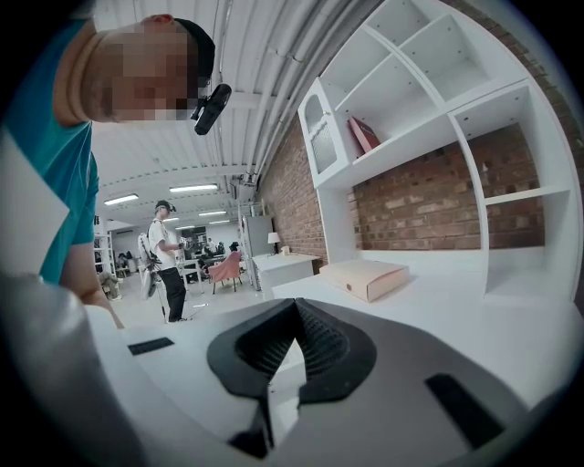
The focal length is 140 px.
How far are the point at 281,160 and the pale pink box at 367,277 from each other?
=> Approximately 213.7 cm
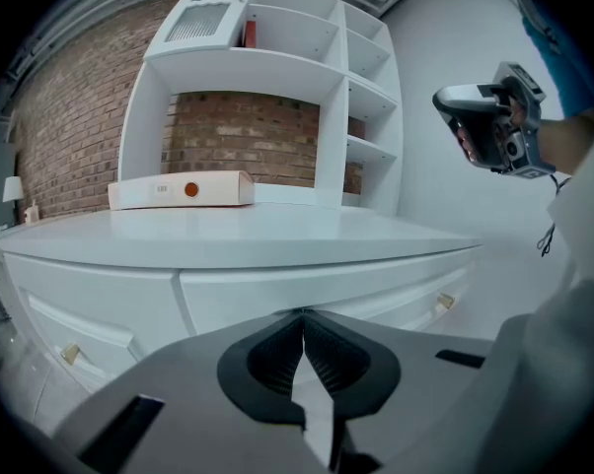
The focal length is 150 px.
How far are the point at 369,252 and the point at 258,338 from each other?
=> Approximately 9.3 cm
